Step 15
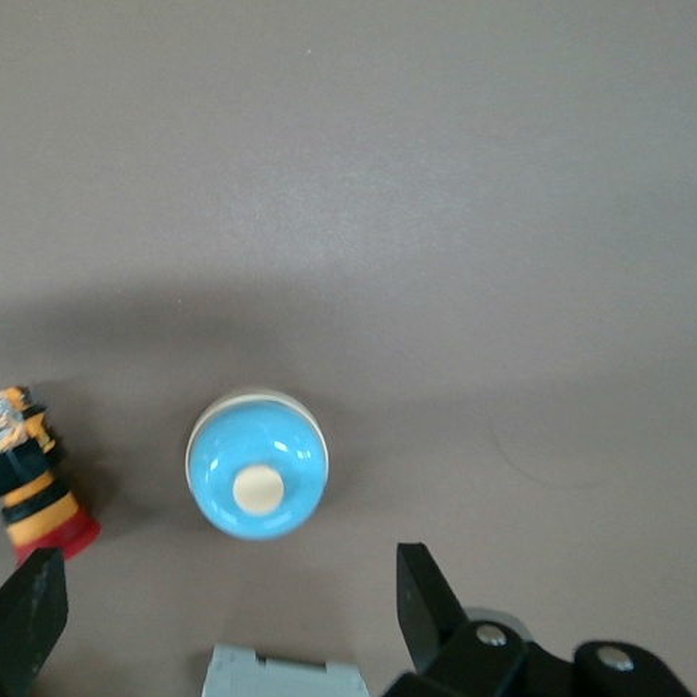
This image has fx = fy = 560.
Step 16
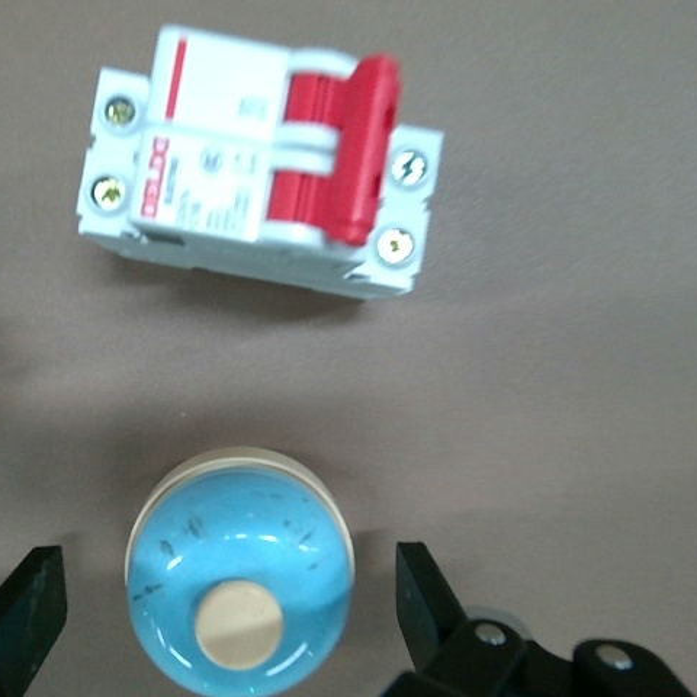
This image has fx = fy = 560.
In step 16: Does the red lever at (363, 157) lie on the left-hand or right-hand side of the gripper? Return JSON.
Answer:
{"result": "right"}
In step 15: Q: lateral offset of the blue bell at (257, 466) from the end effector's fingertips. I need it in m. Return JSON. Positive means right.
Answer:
{"right_m": 0.007}
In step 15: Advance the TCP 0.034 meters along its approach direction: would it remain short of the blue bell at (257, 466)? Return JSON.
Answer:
{"result": true}
